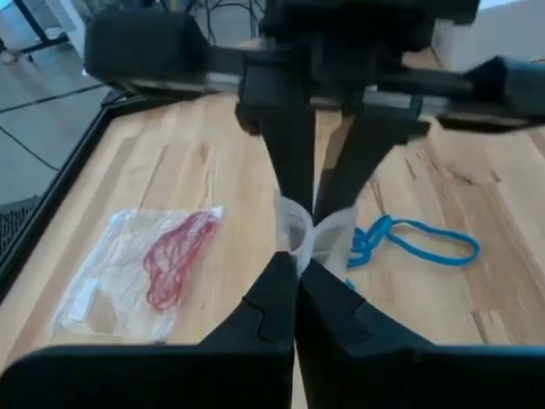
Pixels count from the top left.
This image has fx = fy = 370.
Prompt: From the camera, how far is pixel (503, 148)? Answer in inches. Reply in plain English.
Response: Pixel (503, 148) sits about 14.6 in away.

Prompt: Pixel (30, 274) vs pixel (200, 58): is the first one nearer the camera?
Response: No.

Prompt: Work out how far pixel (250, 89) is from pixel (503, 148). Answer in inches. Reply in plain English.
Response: I'd say 13.2 in.

